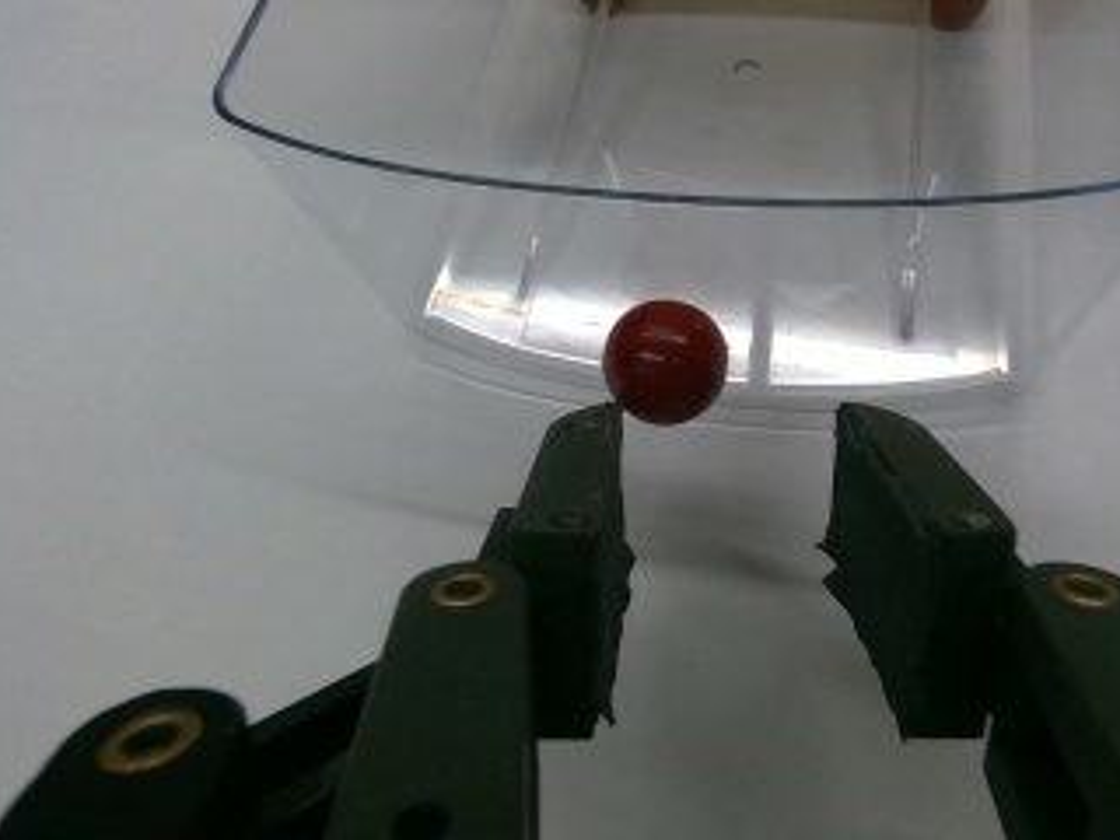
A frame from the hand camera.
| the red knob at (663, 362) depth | 10 cm. |
